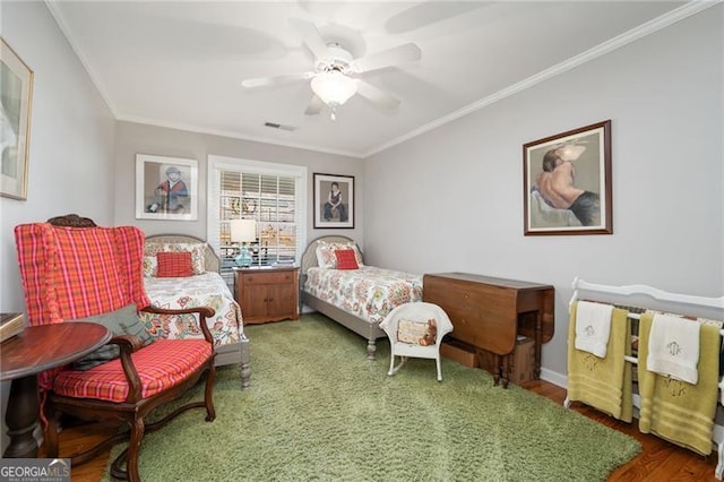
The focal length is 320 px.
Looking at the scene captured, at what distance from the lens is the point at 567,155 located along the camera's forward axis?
8.64 feet

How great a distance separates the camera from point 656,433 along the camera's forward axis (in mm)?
1920

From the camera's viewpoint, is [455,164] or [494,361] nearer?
[494,361]

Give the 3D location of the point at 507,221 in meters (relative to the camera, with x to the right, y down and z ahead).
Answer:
(1.42, -0.19, 3.13)

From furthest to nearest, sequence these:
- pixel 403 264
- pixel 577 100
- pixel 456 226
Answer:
pixel 403 264
pixel 456 226
pixel 577 100

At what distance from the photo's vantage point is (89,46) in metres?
2.45

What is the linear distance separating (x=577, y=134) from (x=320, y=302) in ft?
11.1

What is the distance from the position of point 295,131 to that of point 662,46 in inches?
146

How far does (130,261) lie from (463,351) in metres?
2.79

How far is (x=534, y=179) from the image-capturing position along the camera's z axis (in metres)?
2.87

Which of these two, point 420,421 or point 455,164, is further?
point 455,164

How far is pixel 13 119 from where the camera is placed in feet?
5.27

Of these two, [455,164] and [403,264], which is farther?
[403,264]

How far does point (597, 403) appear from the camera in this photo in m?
2.18

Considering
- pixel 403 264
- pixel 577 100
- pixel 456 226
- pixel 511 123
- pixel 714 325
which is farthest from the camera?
pixel 403 264

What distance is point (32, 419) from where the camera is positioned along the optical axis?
130 cm

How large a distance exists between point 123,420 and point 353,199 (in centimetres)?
441

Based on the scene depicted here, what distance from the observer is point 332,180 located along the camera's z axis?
530 cm

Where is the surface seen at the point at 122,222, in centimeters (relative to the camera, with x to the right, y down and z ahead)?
(-294, -23, 392)

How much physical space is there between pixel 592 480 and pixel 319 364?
206 cm

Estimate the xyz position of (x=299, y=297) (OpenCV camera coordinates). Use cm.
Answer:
(-95, 85, 485)

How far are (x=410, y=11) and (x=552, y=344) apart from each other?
2.79m

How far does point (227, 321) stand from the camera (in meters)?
2.49
